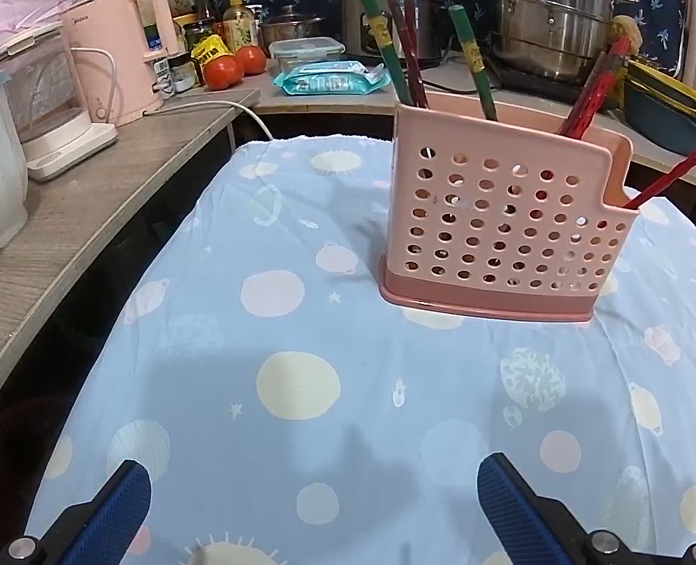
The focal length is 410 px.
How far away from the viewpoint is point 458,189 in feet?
0.800

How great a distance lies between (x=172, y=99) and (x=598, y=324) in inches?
29.24

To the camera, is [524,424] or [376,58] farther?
[376,58]

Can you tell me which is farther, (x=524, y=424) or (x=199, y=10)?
(x=199, y=10)

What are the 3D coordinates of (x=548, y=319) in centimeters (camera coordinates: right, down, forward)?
(16.0, 2.5, 29.7)

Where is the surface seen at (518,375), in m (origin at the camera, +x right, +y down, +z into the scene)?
(0.119, 0.061, 0.258)

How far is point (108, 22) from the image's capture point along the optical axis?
46.5 cm

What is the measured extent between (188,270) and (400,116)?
220 millimetres

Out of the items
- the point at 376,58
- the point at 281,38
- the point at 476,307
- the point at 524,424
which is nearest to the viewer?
the point at 524,424

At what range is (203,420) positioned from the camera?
23.1 cm

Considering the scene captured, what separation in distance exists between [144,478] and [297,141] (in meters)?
0.524

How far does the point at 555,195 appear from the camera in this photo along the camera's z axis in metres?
0.235

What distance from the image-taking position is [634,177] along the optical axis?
0.671 m

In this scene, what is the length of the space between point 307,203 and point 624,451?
0.356 meters

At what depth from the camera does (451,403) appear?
9.63 inches

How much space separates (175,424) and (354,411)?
0.114 meters

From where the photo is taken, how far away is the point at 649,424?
225 mm

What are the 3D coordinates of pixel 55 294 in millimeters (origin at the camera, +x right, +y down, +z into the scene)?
(-237, 2, 271)

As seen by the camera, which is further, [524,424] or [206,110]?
[206,110]

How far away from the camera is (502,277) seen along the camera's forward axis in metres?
0.281

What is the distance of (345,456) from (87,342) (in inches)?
20.41

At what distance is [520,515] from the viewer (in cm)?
7.5

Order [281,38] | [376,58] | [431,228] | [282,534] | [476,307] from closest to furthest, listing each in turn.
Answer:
[282,534] → [431,228] → [476,307] → [376,58] → [281,38]
